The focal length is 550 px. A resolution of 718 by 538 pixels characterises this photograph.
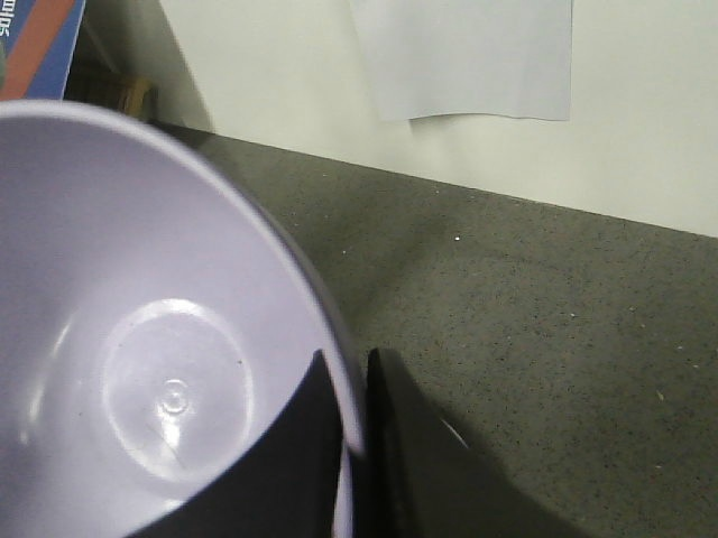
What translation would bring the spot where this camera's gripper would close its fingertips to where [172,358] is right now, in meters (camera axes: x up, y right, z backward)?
(-0.001, -0.054, -0.036)

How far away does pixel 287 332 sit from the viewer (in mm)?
138

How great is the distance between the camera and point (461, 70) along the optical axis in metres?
0.563

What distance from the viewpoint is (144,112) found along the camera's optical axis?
0.990 m

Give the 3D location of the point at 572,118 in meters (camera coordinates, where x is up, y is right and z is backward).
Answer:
(0.128, 0.205, -0.544)

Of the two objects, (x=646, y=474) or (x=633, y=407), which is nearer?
(x=646, y=474)

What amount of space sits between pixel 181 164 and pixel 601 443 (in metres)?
0.425

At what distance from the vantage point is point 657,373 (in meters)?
0.463

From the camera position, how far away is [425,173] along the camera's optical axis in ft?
2.355

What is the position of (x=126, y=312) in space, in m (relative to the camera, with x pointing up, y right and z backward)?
(-0.018, -0.067, -0.158)

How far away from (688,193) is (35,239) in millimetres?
553

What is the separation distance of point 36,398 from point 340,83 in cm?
60.2

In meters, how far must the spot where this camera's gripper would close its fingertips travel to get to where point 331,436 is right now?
0.039

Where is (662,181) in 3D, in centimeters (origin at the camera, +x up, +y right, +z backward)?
(6.5, 28.7, -53.5)

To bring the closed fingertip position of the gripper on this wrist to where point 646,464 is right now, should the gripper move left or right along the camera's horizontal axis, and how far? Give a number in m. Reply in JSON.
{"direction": "right", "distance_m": 0.212}

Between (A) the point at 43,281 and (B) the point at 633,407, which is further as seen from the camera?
(B) the point at 633,407

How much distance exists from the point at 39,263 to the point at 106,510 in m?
0.069

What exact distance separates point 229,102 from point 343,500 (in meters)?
0.851

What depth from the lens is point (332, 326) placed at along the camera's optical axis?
3.88 inches

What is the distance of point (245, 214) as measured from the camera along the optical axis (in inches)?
4.33

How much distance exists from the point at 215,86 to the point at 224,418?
79.5 centimetres

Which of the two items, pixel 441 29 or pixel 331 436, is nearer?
pixel 331 436

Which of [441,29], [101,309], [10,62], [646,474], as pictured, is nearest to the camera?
[101,309]

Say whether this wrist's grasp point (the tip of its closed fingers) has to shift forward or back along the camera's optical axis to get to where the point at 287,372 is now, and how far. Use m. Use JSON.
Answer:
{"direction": "forward", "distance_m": 0.022}

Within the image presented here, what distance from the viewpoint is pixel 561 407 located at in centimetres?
46.4

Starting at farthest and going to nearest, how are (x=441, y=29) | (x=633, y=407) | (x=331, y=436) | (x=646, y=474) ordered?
(x=441, y=29) > (x=633, y=407) > (x=646, y=474) > (x=331, y=436)

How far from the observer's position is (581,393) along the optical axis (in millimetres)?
468
